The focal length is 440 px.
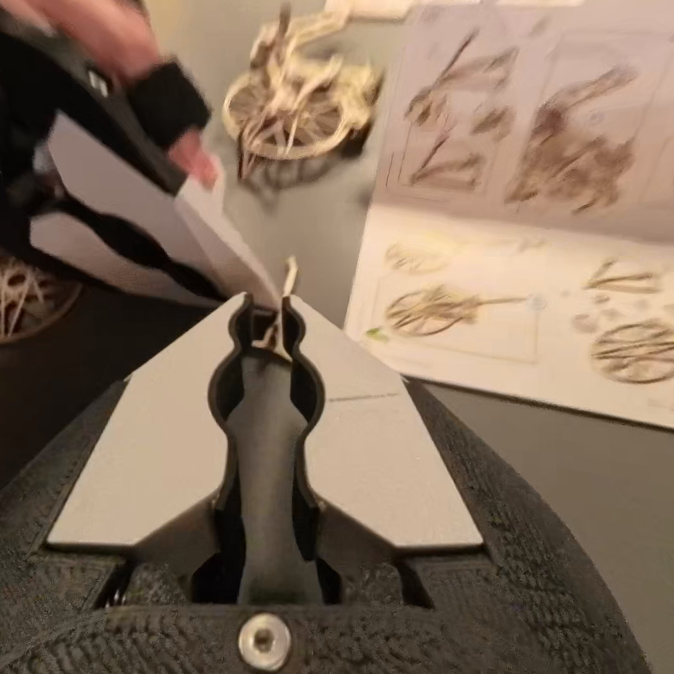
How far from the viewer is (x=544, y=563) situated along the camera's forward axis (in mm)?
67

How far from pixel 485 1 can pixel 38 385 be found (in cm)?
24.6

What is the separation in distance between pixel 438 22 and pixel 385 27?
0.119 meters

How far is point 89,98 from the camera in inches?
4.55

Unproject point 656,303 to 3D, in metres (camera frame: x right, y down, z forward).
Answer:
(0.127, -0.013, 0.203)

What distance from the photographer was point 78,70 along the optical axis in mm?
113

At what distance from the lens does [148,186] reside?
134 millimetres

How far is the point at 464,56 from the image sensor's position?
20.1 centimetres

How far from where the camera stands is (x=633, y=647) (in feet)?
0.194

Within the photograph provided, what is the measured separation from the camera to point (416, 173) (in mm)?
216

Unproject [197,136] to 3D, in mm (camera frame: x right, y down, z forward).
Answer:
(-56, -78, 164)

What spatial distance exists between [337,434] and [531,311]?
0.141 meters

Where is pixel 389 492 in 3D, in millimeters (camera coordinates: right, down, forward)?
(8, 26, 74)

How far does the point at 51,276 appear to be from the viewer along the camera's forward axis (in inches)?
7.33

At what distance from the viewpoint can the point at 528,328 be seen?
19.3 cm
